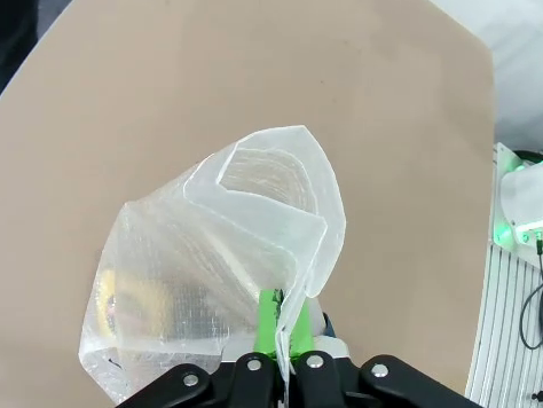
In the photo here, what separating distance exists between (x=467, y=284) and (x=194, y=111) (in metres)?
0.383

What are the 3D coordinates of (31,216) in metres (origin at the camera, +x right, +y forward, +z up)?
(-0.205, 0.313, -0.009)

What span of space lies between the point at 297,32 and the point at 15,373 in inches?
18.49

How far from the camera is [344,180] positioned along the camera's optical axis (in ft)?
1.448

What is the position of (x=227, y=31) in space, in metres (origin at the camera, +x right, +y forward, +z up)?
(-0.053, 0.442, 0.196)

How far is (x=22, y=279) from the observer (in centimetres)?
29.7

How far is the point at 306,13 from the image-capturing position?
0.499 meters

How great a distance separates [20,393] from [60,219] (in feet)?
0.495

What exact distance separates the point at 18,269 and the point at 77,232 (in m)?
0.061

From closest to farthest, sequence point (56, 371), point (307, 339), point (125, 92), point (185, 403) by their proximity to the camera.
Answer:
point (185, 403), point (307, 339), point (56, 371), point (125, 92)

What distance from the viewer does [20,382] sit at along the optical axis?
273 mm

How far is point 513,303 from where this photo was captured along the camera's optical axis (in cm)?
69.5

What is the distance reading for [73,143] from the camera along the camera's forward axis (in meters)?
0.344

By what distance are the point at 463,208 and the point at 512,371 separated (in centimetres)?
41.6

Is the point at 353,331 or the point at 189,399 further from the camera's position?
the point at 353,331

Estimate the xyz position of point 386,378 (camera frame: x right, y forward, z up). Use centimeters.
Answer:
(2.9, 9.8, -4.6)

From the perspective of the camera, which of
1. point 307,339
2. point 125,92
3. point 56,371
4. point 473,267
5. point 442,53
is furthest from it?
point 442,53

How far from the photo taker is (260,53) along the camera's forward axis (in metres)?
0.450

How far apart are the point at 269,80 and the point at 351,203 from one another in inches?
6.37

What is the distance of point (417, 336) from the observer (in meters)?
0.421

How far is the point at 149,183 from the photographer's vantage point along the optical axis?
0.360 m

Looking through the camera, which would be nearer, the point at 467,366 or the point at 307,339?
the point at 307,339

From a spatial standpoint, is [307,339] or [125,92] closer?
[307,339]
